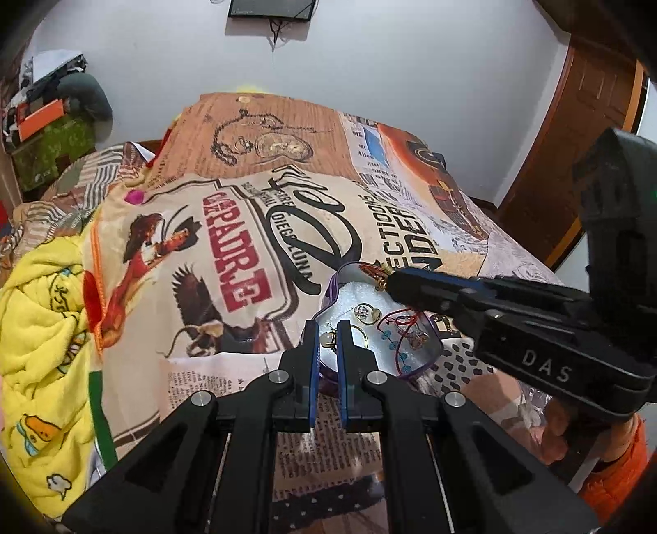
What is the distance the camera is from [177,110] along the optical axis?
3.285 ft

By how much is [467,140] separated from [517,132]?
0.572 meters

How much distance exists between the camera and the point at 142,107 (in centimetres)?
90.2

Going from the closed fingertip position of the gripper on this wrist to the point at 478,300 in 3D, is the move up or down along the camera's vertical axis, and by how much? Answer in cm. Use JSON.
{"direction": "up", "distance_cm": 1.9}

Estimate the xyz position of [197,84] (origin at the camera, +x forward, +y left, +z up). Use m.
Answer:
(0.936, 0.696, 0.944)

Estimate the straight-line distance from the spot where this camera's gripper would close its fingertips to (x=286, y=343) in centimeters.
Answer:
6.2

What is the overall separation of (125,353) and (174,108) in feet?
4.614

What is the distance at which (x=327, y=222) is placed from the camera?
0.833 ft

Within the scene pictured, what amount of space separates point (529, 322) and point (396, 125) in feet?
5.215

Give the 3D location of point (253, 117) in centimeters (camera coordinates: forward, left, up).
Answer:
(51.3, 18.4, 35.3)

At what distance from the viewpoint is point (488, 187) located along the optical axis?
1.830 m

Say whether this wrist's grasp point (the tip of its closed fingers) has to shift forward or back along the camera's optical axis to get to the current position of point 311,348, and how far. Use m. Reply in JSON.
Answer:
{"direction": "back", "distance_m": 0.033}

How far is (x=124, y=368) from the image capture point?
0.163 meters

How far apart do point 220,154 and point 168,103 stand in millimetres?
1082

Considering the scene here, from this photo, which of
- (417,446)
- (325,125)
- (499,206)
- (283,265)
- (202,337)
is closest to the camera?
(417,446)

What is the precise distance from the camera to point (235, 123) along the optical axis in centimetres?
47.9

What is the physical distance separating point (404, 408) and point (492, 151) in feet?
7.114

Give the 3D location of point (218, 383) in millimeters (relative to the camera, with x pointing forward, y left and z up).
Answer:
(148, 77, -81)

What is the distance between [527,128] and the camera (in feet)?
4.556

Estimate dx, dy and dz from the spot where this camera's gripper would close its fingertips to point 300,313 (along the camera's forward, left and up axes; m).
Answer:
(0.066, 0.023, -0.004)

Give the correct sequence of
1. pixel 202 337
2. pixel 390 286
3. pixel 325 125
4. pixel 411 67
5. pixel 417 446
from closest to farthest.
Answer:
pixel 417 446, pixel 390 286, pixel 202 337, pixel 325 125, pixel 411 67

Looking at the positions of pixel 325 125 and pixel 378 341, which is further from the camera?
pixel 325 125

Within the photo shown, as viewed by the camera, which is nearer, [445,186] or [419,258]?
[419,258]

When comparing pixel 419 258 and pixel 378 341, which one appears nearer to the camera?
pixel 378 341

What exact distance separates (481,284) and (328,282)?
12.7cm

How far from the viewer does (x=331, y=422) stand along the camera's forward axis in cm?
13.7

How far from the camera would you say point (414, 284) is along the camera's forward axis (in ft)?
0.419
